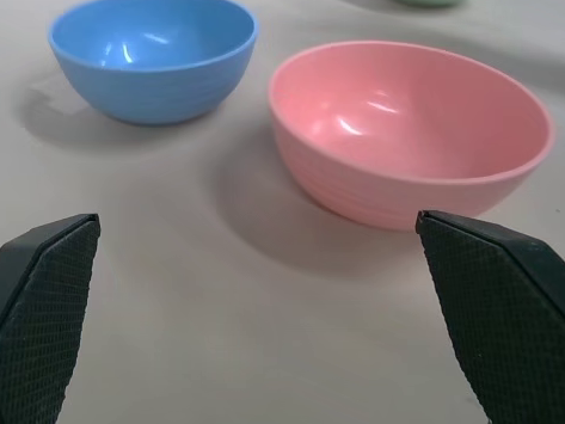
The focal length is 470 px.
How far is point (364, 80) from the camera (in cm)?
29.0
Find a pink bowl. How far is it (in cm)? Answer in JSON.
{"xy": [392, 130], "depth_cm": 27.9}
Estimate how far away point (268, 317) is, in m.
0.195
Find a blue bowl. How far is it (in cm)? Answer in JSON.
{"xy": [153, 56], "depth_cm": 35.2}
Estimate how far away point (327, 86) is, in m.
0.286
